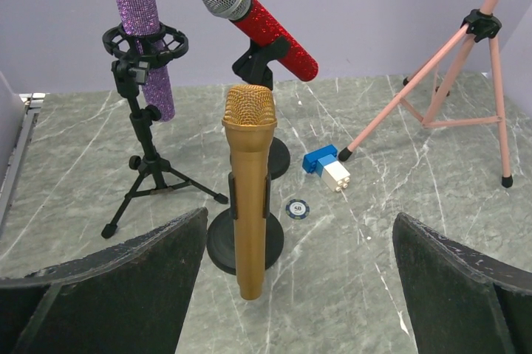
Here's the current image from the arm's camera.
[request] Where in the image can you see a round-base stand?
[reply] (219, 245)
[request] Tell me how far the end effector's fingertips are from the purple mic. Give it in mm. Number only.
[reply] 352
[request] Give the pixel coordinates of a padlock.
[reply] Not in the image
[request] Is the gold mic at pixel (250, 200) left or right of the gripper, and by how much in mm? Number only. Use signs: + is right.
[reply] -56
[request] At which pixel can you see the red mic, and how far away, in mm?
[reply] (264, 26), 390 mm
